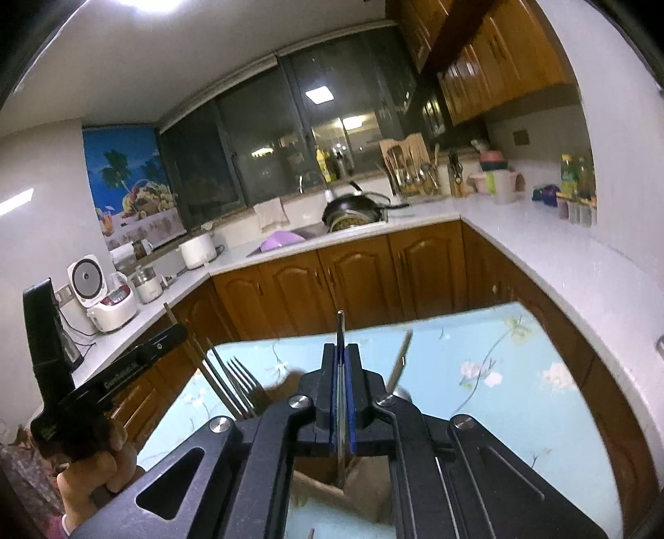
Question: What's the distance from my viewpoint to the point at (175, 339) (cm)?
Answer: 18.2

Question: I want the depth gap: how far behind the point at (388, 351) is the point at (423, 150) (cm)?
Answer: 84.4

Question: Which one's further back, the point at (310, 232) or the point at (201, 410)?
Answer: point at (310, 232)

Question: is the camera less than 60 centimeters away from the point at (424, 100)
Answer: nope

